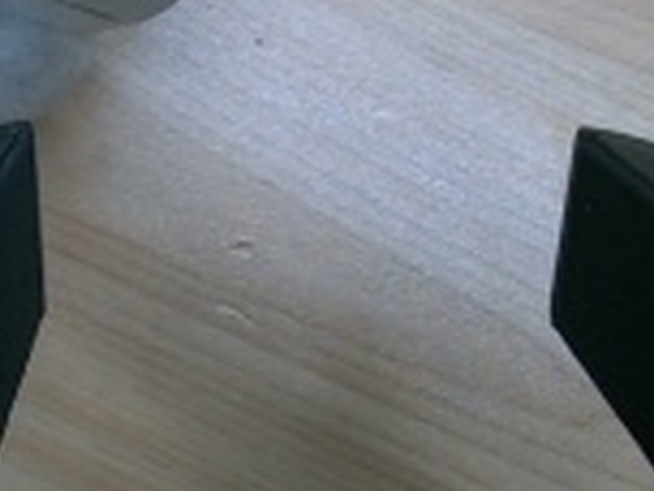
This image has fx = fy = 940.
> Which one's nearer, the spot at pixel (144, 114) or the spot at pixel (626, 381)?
Checking the spot at pixel (144, 114) against the spot at pixel (626, 381), the one with less depth is the spot at pixel (626, 381).
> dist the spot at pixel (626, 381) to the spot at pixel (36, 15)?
The distance separating the spot at pixel (626, 381) and the spot at pixel (36, 15) is roughly 68 mm.
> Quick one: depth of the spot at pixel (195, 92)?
The z-distance from the camera to the spot at pixel (195, 92) is 135 mm.
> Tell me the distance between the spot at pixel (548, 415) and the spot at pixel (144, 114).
The spot at pixel (548, 415) and the spot at pixel (144, 114) are 71 mm apart.
